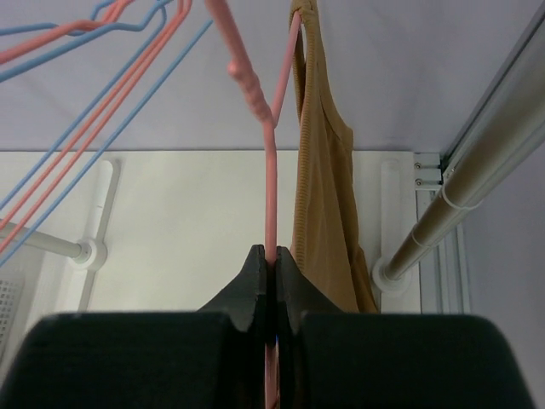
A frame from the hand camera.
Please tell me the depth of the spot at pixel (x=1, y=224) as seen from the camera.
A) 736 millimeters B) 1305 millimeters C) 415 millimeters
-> C
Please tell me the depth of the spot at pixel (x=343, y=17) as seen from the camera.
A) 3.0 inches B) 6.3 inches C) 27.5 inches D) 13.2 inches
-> D
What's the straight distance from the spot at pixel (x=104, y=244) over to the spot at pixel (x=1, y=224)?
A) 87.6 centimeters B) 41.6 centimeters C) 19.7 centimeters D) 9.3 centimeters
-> C
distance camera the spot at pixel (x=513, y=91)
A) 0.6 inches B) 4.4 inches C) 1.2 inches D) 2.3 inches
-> B
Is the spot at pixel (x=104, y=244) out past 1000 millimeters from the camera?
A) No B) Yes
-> A
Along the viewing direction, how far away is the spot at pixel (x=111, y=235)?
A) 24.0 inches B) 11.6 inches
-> A
